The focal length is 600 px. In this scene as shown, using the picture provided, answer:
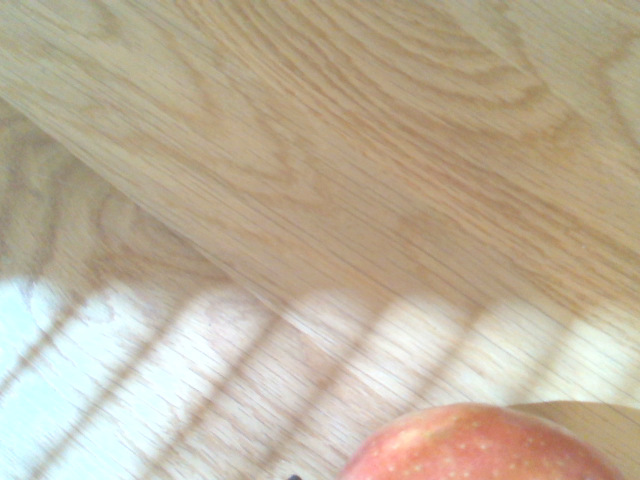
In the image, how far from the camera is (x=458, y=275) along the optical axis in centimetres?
22.2

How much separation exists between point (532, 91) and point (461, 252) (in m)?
0.068

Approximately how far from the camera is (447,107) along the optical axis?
0.758ft

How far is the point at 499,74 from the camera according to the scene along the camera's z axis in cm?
23.4

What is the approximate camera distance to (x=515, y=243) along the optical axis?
0.224 metres

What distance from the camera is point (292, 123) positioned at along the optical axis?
0.753 ft

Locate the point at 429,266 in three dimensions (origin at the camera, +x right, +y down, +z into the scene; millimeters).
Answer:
(40, 12, 222)

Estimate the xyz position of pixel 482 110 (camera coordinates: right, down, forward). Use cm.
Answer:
(6.1, -4.7, 23.1)

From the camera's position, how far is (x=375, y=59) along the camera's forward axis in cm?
23.3

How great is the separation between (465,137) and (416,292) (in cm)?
6.2

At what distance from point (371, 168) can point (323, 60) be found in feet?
0.151

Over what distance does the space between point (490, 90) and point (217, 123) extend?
0.343ft

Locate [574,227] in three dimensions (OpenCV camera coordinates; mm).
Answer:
(93, -3, 226)

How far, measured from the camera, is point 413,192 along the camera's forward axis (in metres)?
0.226

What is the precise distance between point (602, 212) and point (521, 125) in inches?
1.73

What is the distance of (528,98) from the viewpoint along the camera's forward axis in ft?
0.763

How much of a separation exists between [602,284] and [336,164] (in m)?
0.107

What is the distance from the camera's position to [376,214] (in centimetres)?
22.5
